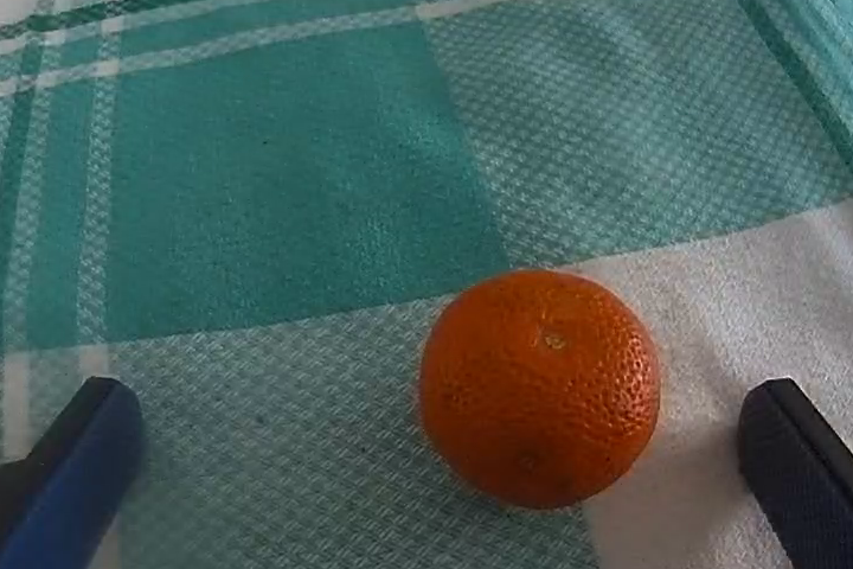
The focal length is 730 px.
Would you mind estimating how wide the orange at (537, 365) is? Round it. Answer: About 3cm.
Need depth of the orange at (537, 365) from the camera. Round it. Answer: About 9cm.
